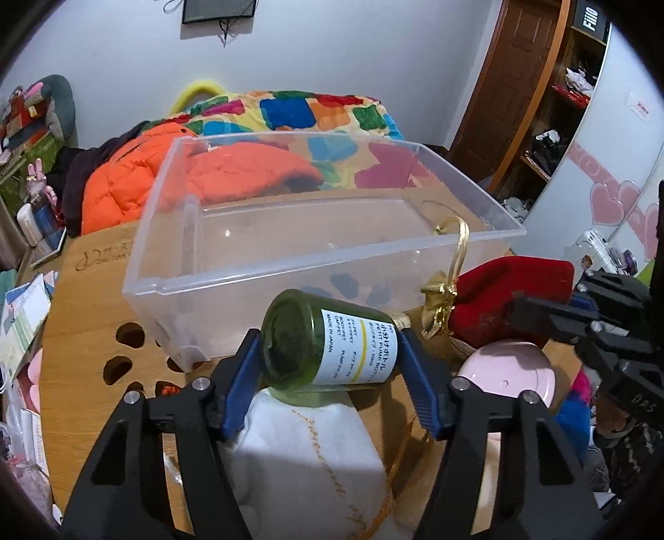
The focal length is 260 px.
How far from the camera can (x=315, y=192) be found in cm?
26.1

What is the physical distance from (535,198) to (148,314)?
1.90 m

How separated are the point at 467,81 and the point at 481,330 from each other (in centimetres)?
255.6

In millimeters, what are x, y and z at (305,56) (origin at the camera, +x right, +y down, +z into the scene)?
(-167, -1312, 1171)

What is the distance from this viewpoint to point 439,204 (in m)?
0.25

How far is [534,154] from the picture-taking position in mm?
1021

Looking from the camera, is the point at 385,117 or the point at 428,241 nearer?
the point at 428,241

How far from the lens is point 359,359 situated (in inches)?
3.57

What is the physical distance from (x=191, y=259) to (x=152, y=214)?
8.2 centimetres

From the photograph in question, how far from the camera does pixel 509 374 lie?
0.10 metres

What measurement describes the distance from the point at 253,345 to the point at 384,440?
0.298ft

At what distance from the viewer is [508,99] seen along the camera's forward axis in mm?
1339

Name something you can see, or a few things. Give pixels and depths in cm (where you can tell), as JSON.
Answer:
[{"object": "pink round case", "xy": [511, 374], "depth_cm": 10.3}, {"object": "clear plastic bin", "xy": [233, 266]}, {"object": "green bottle", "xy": [328, 353], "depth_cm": 8.2}, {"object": "pouch", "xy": [506, 295]}, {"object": "white drawstring bag", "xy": [307, 461]}]

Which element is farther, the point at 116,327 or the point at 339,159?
the point at 339,159

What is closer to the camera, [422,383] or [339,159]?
[422,383]

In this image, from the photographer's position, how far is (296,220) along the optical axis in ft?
0.76

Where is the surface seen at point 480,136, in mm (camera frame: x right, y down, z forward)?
(1298, -1153, 1742)

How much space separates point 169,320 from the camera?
88 mm
